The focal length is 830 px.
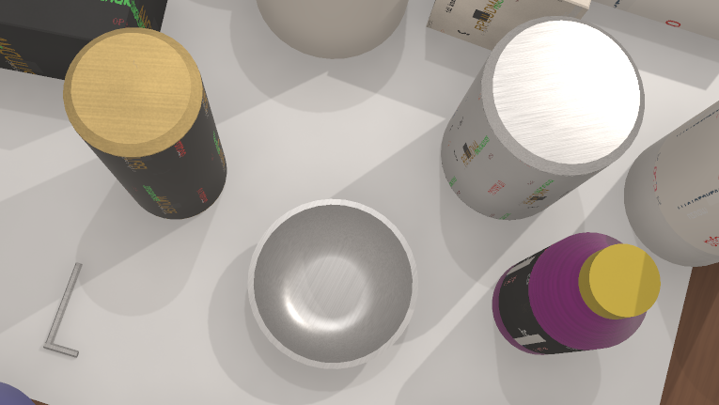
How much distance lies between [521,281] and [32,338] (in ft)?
0.82

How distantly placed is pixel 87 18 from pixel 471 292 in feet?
0.78

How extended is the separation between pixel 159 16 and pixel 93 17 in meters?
0.07

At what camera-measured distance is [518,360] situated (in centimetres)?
44.6

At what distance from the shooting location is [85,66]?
0.32m

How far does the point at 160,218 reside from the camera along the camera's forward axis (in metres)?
0.45

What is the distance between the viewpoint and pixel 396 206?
1.505 ft

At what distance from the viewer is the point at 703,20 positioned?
0.48 metres

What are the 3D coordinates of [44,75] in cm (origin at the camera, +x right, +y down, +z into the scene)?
(-17.1, -6.9, 45.6)

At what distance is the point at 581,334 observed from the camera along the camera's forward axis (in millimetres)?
360

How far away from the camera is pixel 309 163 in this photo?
0.46 m

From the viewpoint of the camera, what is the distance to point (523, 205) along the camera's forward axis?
420mm

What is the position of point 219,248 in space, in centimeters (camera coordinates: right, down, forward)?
(-7.5, 2.5, 44.6)

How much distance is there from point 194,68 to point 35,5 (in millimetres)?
115

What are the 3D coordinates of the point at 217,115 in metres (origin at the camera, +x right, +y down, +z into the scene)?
(-0.078, -0.048, 0.462)

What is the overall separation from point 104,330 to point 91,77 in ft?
0.53

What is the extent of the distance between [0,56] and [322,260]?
0.651 feet

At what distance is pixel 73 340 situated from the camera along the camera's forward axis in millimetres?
430
